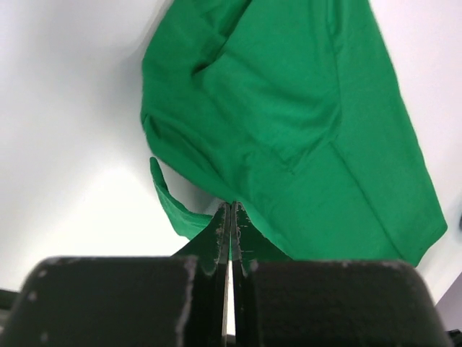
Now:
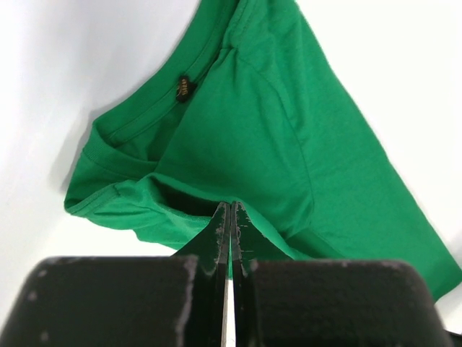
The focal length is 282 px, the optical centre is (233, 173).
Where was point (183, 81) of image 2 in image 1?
out of view
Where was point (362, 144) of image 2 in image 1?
[380, 64]
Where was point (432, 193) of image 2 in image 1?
[426, 130]
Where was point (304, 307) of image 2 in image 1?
on the gripper
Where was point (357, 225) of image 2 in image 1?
[371, 150]
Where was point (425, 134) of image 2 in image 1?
[424, 68]
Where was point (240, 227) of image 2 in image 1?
on the gripper
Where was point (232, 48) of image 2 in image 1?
out of view
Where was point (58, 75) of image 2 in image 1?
out of view
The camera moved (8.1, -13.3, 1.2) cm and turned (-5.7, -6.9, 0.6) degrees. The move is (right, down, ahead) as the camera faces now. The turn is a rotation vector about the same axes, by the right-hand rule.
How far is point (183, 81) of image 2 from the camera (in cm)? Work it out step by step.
Same point in image 1: out of view, so can't triangulate
Depth ≈ 20.1 cm
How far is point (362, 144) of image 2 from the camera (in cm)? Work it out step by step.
Same point in image 1: (380, 64)
Lens distortion: small
Corrected for the turn = (380, 64) rotated by (5.7, 6.9, -0.6) degrees = (433, 18)
Disparity in y = 18 - 144 = -126 px
Pixels from centre = 18 - 173 = -155 px
Depth = (focal length · move down - pixels from centre · move ahead) / disparity = (282 · (-13.3) - (-155) · 1.2) / (-126) = (-3750.6 - (-186)) / (-126) = -3564.6 / (-126) = 28.3 cm
